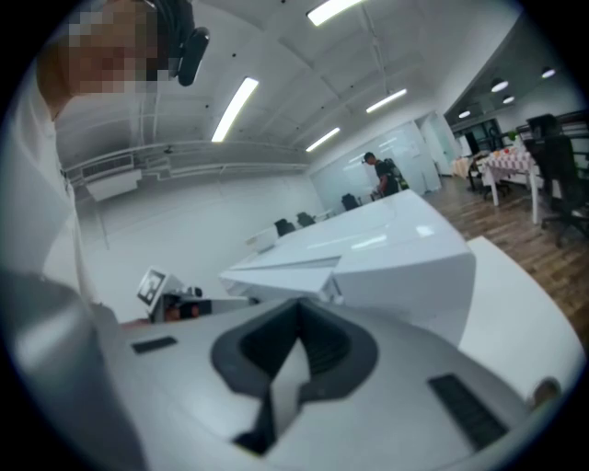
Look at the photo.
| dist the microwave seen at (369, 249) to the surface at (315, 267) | 6.7 cm |
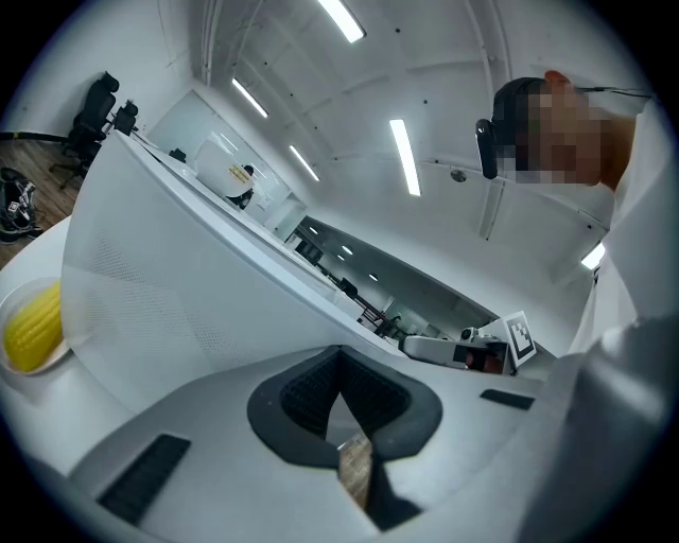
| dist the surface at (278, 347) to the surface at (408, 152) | 241.8 cm |
